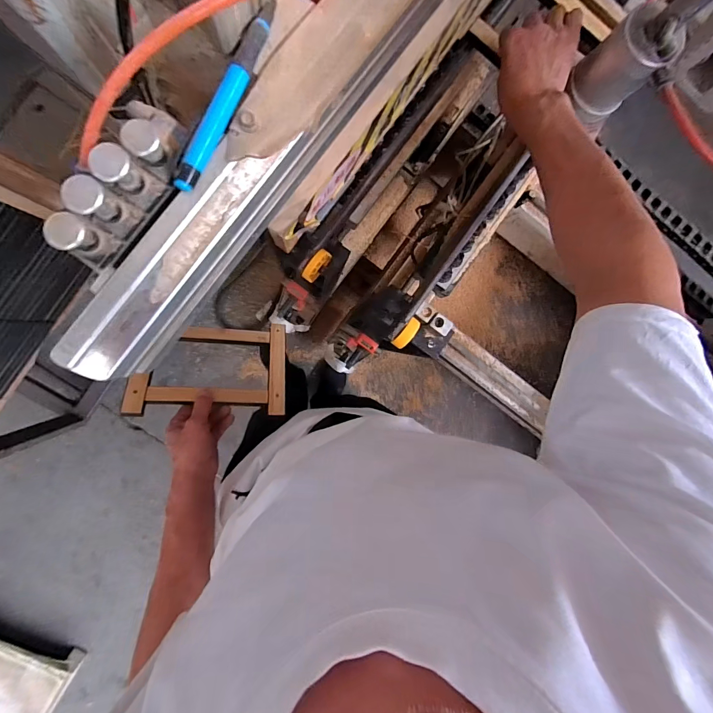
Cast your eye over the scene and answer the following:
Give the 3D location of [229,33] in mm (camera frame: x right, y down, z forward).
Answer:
(-73, -186, 195)

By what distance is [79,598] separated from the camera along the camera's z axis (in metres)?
1.574

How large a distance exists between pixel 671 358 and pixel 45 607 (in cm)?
232.2

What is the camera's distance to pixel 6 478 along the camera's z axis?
57.61 inches

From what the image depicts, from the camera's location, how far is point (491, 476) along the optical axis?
0.865 feet

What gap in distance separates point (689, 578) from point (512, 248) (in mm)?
1627

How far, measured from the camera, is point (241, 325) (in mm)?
1488

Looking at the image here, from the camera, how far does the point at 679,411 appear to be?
23.2 centimetres

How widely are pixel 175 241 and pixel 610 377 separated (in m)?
0.301

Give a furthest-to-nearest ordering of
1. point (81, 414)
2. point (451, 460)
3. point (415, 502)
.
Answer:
point (81, 414) → point (451, 460) → point (415, 502)

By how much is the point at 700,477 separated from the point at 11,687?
2.286 m

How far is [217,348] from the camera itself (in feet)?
4.801

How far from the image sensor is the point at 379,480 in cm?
29.2

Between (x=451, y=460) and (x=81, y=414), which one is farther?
(x=81, y=414)

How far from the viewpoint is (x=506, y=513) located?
22.2 cm

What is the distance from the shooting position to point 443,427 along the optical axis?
5.285ft

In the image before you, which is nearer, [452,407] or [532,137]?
[532,137]

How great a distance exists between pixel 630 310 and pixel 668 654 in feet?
0.700

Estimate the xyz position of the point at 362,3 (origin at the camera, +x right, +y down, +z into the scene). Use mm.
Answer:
(4, -225, 215)

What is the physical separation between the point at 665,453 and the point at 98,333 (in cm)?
33.9

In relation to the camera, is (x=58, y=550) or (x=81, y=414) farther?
(x=58, y=550)

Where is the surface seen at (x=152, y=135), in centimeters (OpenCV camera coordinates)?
(-10.8, -11.7, 18.1)

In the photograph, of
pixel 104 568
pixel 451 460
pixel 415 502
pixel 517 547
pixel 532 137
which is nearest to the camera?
pixel 517 547
